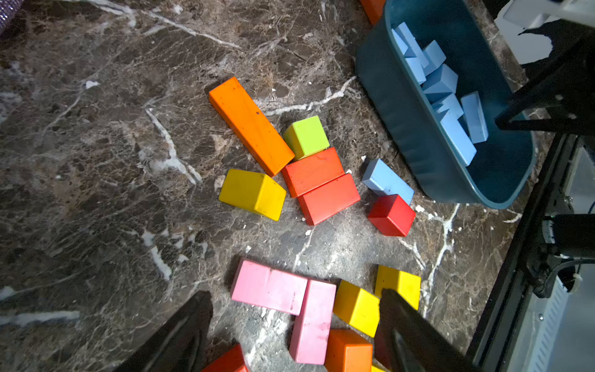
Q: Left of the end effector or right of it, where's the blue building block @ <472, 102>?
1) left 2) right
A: 2) right
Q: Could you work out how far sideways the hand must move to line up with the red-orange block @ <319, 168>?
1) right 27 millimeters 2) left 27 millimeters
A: 1) right 27 millimeters
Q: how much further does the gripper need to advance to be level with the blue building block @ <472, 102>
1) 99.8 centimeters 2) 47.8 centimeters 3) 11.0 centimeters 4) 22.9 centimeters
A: 4) 22.9 centimeters
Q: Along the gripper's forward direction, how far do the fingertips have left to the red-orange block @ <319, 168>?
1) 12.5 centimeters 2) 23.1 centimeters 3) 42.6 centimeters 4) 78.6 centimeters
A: 1) 12.5 centimeters
